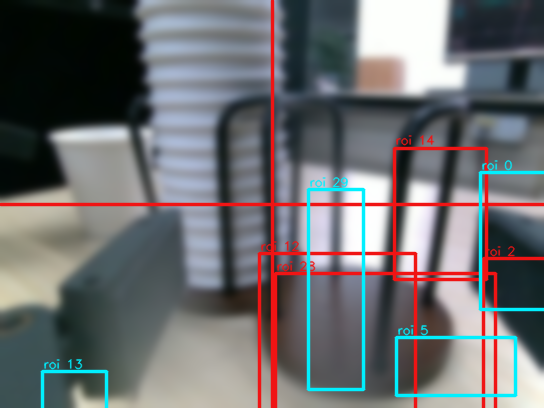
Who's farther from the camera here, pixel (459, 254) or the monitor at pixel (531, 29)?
The monitor at pixel (531, 29)
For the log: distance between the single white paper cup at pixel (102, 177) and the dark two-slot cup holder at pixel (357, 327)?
25.3 cm
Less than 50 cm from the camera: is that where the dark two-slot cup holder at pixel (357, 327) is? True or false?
True
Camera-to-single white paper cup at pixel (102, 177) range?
33.2 cm
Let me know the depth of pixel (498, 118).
126.9 cm
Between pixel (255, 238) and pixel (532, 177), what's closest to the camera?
Pixel (255, 238)
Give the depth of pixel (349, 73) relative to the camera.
441.3 cm
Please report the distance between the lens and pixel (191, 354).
19.9 cm
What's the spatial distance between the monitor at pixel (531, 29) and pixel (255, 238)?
178.6 cm
